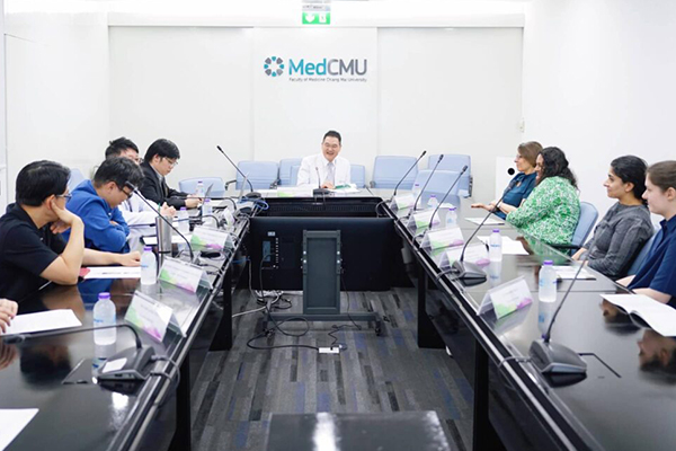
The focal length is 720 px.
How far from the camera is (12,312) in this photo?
2104 millimetres

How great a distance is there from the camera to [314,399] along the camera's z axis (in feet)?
11.0

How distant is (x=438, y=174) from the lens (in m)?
6.45

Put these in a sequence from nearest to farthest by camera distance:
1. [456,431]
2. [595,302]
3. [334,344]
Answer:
[595,302], [456,431], [334,344]

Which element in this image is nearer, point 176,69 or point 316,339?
point 316,339

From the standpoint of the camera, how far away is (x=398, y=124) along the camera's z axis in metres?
8.32

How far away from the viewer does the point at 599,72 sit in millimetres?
6203

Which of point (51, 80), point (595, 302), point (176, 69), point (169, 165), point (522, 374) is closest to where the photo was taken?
point (522, 374)

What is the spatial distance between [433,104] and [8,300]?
21.7ft

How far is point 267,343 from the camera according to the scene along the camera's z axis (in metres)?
4.19

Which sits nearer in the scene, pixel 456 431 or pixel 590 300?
pixel 590 300

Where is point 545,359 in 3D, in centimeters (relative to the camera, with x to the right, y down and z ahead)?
(50, 32, 172)

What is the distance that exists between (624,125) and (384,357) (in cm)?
308

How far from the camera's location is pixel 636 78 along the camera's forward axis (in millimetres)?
5520

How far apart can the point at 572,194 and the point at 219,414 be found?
8.36ft

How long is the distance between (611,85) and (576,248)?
241cm

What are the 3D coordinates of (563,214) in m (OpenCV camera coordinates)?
(1.38, -0.07, 4.38)

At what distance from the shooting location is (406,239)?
13.3 ft

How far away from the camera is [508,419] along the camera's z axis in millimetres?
2129

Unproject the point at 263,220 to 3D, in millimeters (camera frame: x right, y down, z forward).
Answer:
(-469, -32, 4477)

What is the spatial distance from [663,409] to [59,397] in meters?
1.29

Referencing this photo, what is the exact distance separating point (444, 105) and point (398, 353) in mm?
4840

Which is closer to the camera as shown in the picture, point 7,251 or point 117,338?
point 117,338
